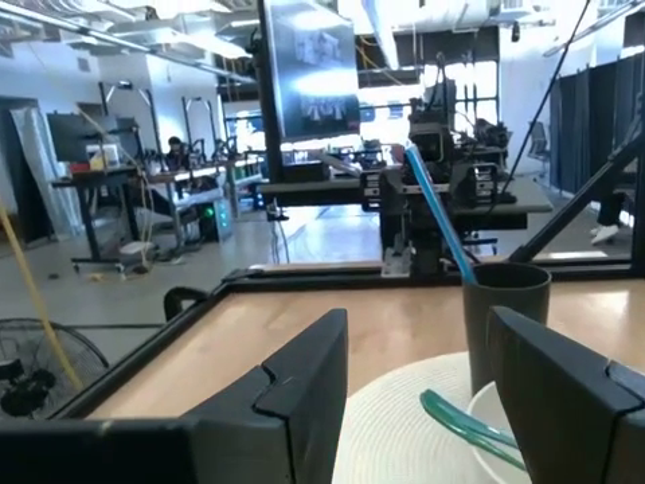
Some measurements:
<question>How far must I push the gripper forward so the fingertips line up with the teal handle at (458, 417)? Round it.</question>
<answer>about 0.13 m</answer>
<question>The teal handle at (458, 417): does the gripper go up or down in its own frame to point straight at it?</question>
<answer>down</answer>
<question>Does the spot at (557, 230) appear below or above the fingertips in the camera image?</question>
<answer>above</answer>
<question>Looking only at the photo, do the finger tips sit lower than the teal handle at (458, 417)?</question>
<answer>no</answer>
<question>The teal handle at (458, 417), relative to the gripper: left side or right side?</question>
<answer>right</answer>
